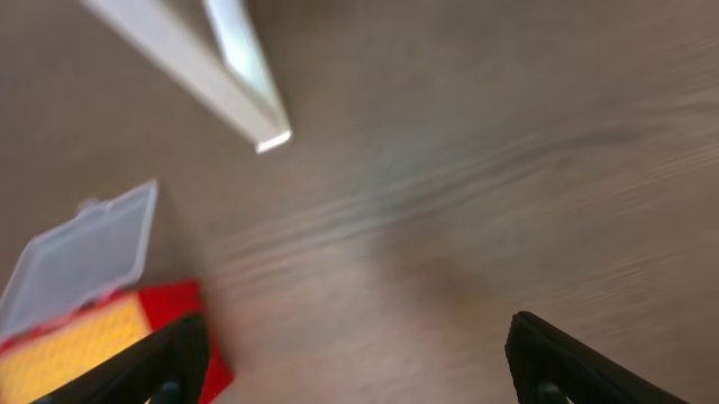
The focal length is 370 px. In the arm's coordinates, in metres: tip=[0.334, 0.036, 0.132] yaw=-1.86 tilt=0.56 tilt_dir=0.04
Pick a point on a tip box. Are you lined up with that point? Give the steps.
Tip box: at (78, 326)
Going straight down, the gripper lands at: (404, 258)
Error right in the image ≈ -0.196 m
Error up in the image ≈ -0.045 m
Image right, in the arm's axes = (cos(yaw), sin(yaw)) = (cos(-1.86), sin(-1.86)) = (-0.285, -0.958)
Image up, in the arm's axes = (-sin(yaw), cos(yaw)) = (0.958, -0.285)
Move = error right × image right + error up × image up = -0.196 × (-0.285, -0.958) + (-0.045) × (0.958, -0.285) = (0.013, 0.201) m
Target = tip + move = (0.334, 0.036) + (0.013, 0.201) = (0.347, 0.237) m
Length of the move = √(0.013² + 0.201²) = 0.201 m
Lined up (within 0.02 m)? 0.201 ≥ 0.02, so no
